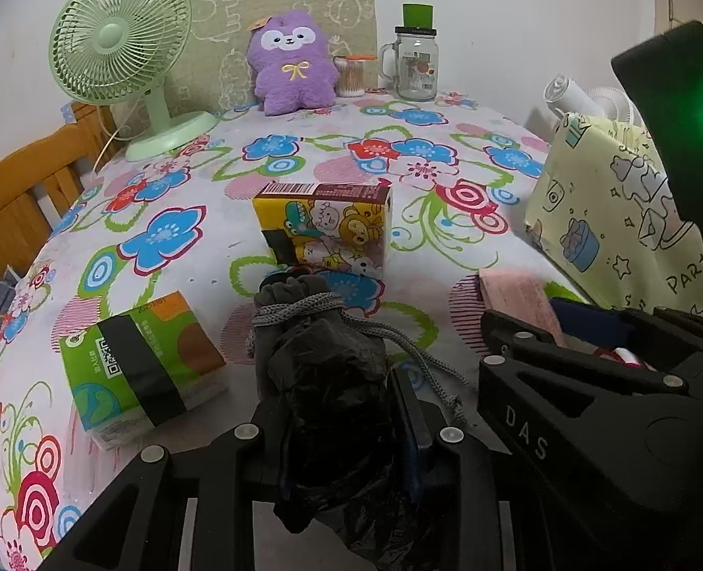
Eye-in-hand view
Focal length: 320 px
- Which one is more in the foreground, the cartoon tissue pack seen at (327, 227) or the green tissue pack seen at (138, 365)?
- The closer one is the green tissue pack.
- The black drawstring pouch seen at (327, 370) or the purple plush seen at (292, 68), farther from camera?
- The purple plush, by depth.
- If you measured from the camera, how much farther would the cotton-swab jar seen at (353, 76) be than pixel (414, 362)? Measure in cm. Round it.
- I'd say 33cm.
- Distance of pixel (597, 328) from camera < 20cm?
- Yes
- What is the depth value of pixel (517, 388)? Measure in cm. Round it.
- Depth: 7cm.
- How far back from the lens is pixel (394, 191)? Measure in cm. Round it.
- That's 25cm.
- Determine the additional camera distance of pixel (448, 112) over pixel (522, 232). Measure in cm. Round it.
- It's 21cm deeper.
